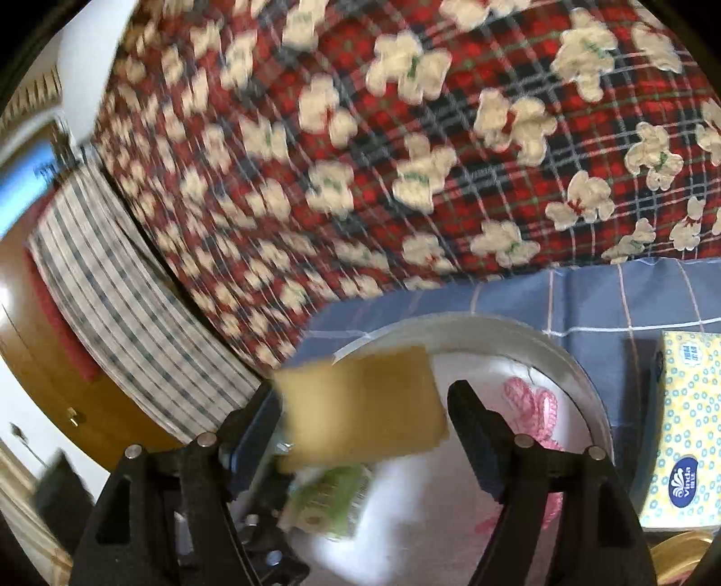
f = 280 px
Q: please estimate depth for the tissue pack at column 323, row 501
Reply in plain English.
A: The tissue pack at column 323, row 501 sits about 18.0cm away.
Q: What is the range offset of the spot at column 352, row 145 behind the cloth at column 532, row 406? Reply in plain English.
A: It's 10.3cm farther away.
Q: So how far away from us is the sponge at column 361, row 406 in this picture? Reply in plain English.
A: About 9.7cm.
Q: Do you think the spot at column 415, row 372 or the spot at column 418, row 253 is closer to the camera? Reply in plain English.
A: The nearer one is the spot at column 415, row 372.
